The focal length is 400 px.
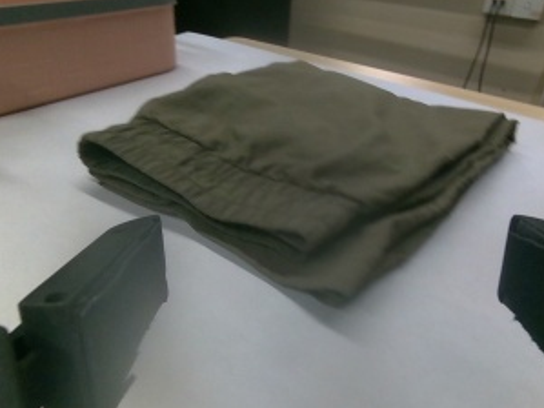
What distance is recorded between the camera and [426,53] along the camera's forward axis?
1.41 meters

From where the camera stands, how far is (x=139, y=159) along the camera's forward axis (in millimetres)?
252

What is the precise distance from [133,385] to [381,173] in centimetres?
17.3

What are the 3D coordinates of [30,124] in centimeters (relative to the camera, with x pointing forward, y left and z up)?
(36.9, 21.7, 7.1)

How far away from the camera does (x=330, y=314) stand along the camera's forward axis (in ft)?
0.62

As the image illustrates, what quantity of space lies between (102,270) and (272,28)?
1448mm

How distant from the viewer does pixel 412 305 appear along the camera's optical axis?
0.635ft

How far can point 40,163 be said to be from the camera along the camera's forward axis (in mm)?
315

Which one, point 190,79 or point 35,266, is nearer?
point 35,266

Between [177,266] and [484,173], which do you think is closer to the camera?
[177,266]

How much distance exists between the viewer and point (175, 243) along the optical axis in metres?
0.23

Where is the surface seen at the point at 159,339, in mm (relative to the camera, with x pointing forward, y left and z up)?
(182, 51, -62)

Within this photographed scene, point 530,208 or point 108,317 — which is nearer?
point 108,317

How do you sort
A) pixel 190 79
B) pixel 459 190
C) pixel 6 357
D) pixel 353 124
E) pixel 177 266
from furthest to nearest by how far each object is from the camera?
pixel 190 79, pixel 353 124, pixel 459 190, pixel 177 266, pixel 6 357

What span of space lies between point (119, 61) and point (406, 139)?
1.057 feet

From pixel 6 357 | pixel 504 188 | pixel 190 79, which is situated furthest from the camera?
pixel 190 79

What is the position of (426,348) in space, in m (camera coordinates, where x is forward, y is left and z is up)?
(0.173, -0.070, -0.065)

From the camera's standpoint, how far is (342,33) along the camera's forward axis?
1565 millimetres

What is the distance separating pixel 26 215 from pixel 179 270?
0.384 feet

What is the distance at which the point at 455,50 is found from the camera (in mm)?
1345

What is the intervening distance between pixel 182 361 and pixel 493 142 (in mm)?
266

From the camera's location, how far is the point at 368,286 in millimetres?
204

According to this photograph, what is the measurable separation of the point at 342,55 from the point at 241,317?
159.4 cm
